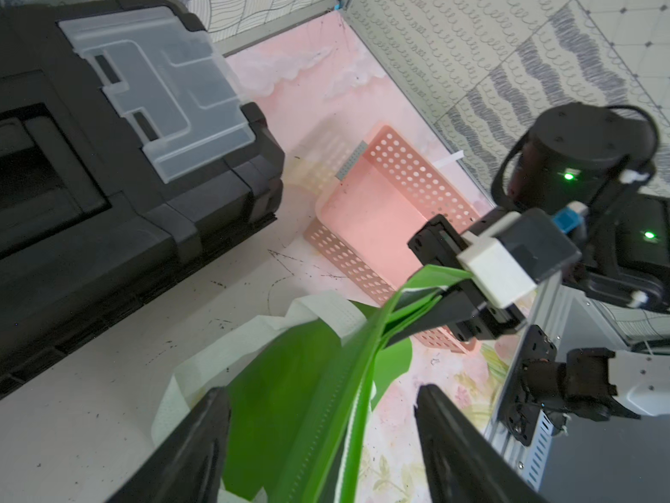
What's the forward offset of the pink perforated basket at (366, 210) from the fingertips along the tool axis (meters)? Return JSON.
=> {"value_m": 0.397}
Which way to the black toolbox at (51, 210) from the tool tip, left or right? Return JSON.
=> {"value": "left"}
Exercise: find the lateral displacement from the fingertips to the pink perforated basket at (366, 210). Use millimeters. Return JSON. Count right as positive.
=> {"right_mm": 73}
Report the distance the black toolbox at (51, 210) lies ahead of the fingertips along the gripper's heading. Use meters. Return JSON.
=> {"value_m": 0.098}
